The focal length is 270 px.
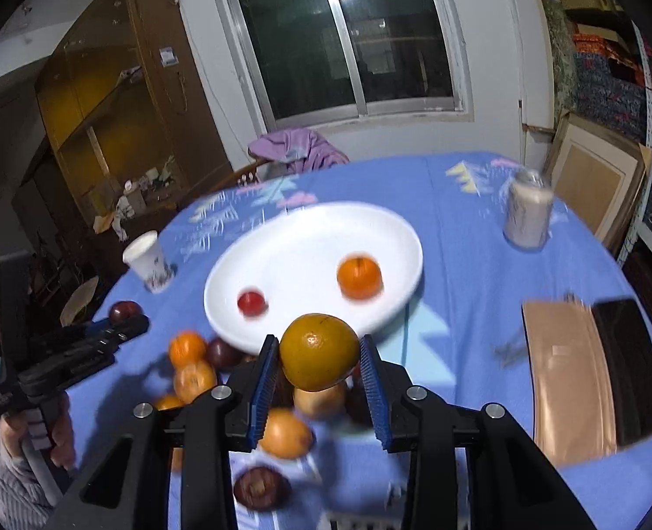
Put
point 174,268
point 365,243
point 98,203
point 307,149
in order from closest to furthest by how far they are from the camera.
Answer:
point 365,243
point 174,268
point 307,149
point 98,203

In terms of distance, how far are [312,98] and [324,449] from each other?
158.1 cm

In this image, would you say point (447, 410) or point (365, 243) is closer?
point (447, 410)

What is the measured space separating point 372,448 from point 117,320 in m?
0.25

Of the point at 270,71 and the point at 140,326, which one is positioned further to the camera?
the point at 270,71

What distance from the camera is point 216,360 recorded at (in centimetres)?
22.8

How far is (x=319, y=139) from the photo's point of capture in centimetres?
107.7

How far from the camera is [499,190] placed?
0.40 m

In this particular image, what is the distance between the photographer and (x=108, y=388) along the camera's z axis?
0.24 meters

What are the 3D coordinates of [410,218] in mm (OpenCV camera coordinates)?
(128, -72, 392)

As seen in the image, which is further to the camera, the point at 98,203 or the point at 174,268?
the point at 98,203

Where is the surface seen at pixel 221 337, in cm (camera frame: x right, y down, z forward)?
(-10.2, 7.0, 24.0)

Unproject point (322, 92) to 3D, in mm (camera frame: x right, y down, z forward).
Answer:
(-16, -966, 1285)

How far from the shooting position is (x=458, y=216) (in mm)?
366

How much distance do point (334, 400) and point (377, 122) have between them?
137.5 cm

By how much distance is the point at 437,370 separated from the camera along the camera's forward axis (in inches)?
7.92

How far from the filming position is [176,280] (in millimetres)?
407

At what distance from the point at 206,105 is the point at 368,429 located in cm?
160.7

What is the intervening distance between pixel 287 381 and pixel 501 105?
1.52 m

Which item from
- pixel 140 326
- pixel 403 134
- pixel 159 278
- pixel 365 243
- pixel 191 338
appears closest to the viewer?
pixel 140 326

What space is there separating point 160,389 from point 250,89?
153.1 centimetres

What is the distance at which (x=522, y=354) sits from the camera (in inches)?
7.18

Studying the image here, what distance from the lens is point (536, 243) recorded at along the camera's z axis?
26.8 cm
